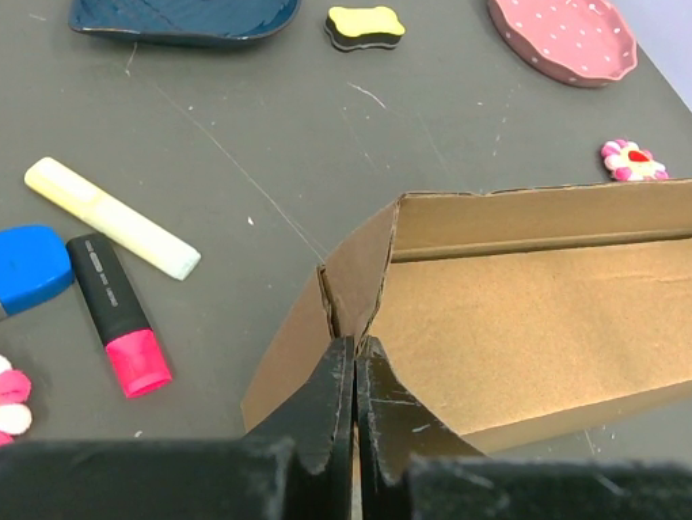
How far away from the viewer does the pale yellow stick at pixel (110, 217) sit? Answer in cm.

33.4 cm

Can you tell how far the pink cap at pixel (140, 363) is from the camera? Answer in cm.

29.5 cm

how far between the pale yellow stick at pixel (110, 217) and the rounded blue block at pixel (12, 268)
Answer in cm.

6.3 cm

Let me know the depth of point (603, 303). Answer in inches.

7.8 in

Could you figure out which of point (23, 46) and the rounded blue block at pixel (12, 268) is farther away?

point (23, 46)

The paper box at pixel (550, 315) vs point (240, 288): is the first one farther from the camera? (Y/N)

N

